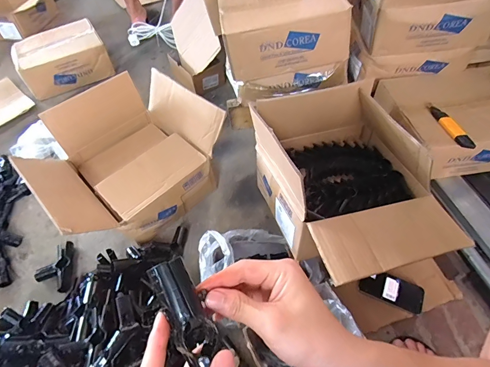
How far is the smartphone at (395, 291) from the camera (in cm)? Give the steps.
Edges: (358, 280), (422, 307)
Real span parallel to the image plane: about 16.4 cm
Span in the image = sqrt((422 - 358)^2 + (307 - 280)^2) = 69 px
Focal length: about 340 px
Depth = focal length * real span / span in the image = 340 * 16.4 / 69 = 80.8 cm
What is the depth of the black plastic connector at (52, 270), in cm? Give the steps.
Edges: (66, 241), (65, 292)
Real span parallel to the image plane: about 13.0 cm
Span in the image = sqrt((66 - 65)^2 + (292 - 241)^2) = 51 px
Depth = focal length * real span / span in the image = 340 * 13.0 / 51 = 86.7 cm
